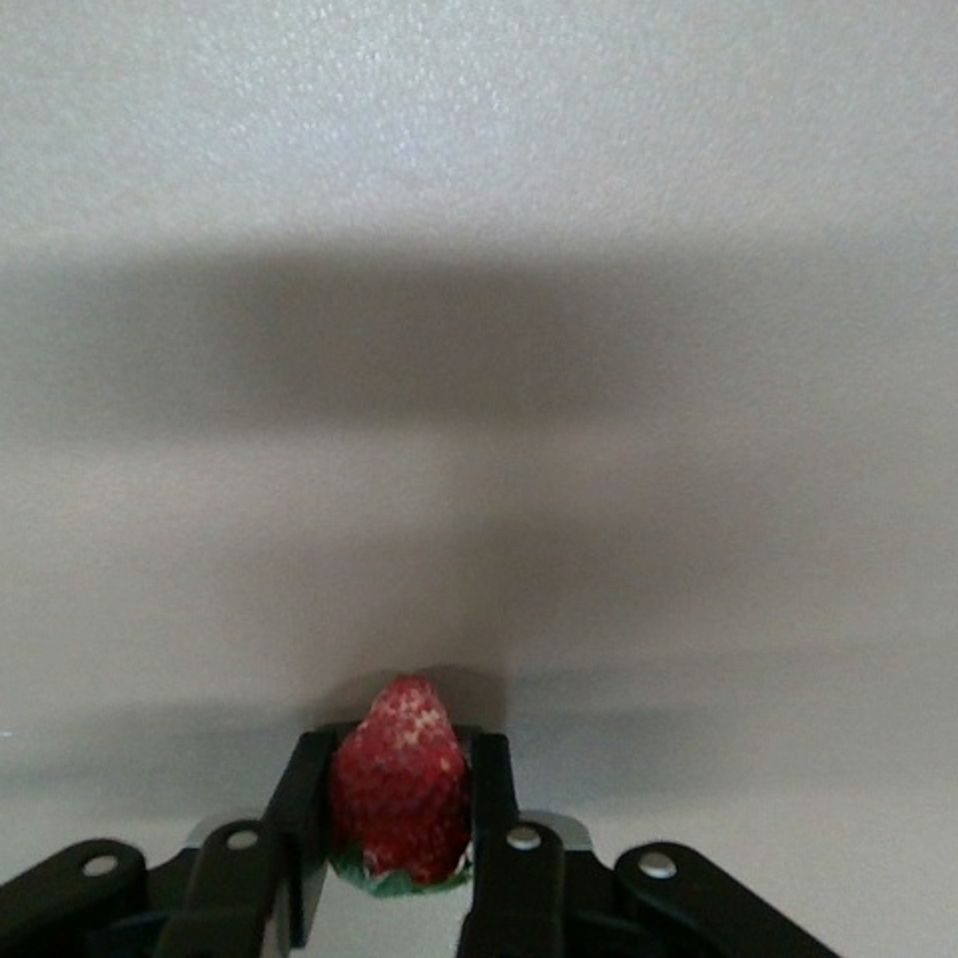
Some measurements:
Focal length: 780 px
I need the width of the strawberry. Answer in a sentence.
The strawberry measures 2.5 cm across.
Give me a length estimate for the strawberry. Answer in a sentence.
At full length, the strawberry measures close to 3.6 cm.
